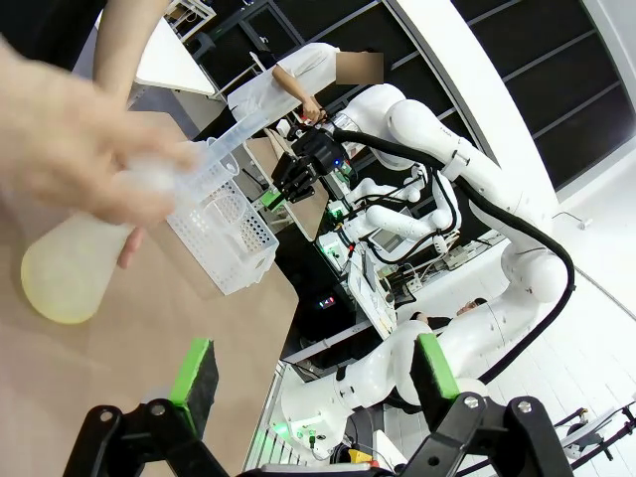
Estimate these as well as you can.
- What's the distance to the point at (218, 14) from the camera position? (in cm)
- I'd say 431.9 centimeters.
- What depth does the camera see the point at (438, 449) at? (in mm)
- Roughly 81 millimeters from the viewpoint.
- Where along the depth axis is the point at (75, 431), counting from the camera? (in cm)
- Estimated at 25.9 centimeters.
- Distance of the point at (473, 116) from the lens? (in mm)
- I'd estimate 3783 millimeters.
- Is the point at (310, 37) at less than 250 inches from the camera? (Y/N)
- Y.
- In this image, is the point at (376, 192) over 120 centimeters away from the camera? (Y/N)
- Y.
